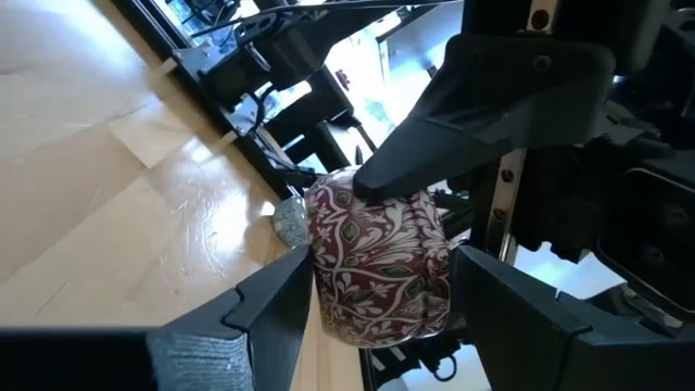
Question: Please determine how far apart the point at column 359, row 299 and the point at column 187, row 242 are.
(A) 10.5cm
(B) 4.8cm
(C) 22.9cm
Answer: C

Question: Which of the two, the point at column 501, row 363 or the point at column 187, row 242, is further from the camera?
(A) the point at column 501, row 363
(B) the point at column 187, row 242
Answer: B

Question: How far is the point at column 5, row 204 from where the picture was taken?
(A) 4.4cm
(B) 17.6cm
(C) 35.3cm
(D) 8.8cm
Answer: B

Question: What distance separates the point at column 332, row 154 from the camera?
(A) 178.7cm
(B) 86.5cm
(C) 41.8cm
Answer: B

Question: Between the point at column 359, row 299 and the point at column 62, row 297, what's closest to the camera?
(A) the point at column 62, row 297
(B) the point at column 359, row 299
Answer: B

Question: From where this photo was taken, how far away is the point at column 356, row 276?
(A) 19.4cm
(B) 9.6cm
(C) 78.9cm
(D) 39.1cm
Answer: B

